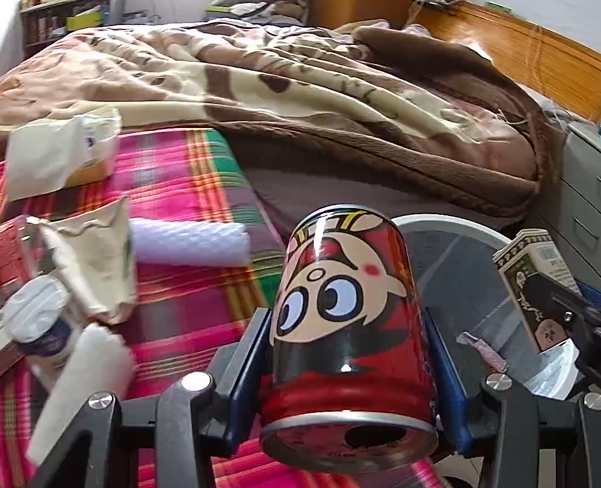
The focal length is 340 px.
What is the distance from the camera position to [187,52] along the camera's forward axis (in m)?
0.933

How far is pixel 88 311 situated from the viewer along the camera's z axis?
0.609ft

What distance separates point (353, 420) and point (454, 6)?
203.3cm

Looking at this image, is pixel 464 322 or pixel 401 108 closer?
pixel 464 322

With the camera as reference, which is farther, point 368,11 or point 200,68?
point 368,11

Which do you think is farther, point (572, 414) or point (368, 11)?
point (368, 11)

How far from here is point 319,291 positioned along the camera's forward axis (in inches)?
3.77

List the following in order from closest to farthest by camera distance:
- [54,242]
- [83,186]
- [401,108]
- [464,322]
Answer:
[54,242] → [83,186] → [464,322] → [401,108]

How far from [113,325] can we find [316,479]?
0.169 meters

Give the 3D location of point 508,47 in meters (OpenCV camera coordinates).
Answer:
(0.913, -0.892, 1.143)

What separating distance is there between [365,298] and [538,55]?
1.540 m

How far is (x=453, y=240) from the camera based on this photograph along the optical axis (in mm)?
360

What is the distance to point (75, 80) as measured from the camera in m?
0.678

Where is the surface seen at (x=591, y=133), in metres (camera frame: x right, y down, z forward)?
(0.778, -0.296, 0.643)

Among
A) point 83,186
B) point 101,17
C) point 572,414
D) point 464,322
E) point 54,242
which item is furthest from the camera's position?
point 101,17

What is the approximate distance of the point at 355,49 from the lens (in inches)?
43.44

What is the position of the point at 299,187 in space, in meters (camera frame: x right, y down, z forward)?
(-0.002, -0.092, 0.553)

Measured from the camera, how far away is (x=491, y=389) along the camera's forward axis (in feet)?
0.222

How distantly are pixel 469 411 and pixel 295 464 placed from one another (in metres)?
0.057

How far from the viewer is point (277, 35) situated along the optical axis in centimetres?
127.6

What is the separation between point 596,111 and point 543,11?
607 mm

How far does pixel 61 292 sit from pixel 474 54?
3.935 ft

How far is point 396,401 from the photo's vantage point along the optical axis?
71 millimetres
